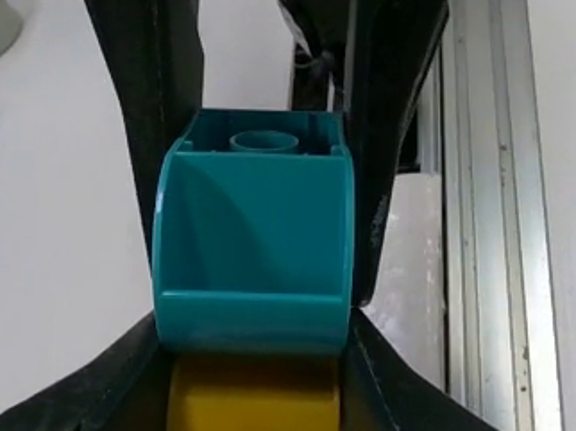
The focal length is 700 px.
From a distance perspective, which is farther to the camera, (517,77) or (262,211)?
(517,77)

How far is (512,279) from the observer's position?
0.44 meters

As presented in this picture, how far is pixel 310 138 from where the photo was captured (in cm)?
14.7

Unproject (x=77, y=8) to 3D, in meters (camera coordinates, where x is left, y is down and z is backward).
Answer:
(0.249, -0.245, -0.832)

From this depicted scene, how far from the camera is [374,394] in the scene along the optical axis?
0.10 metres

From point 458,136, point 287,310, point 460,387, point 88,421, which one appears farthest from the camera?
point 458,136

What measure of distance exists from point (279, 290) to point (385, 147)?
0.109 feet

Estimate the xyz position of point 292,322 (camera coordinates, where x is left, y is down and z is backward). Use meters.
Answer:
(-0.001, 0.018, -0.115)

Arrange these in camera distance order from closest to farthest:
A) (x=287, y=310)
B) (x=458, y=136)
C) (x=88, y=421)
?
(x=88, y=421) → (x=287, y=310) → (x=458, y=136)

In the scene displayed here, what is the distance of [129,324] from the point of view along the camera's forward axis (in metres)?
0.56

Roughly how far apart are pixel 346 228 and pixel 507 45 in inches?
18.48

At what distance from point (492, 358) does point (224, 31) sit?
1.374 ft

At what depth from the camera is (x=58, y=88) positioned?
764 millimetres

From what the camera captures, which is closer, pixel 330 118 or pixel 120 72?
pixel 120 72

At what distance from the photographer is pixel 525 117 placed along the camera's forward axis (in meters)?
0.50

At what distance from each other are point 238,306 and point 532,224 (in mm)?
380

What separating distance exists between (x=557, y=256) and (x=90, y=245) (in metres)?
0.39

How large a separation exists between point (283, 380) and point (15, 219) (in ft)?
2.03

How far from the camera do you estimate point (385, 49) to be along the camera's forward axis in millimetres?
120

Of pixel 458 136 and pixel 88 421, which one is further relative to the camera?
pixel 458 136

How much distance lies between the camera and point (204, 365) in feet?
0.41

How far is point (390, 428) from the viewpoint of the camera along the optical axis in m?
0.08

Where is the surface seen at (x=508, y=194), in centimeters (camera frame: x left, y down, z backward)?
(-14.9, -1.4, -47.4)
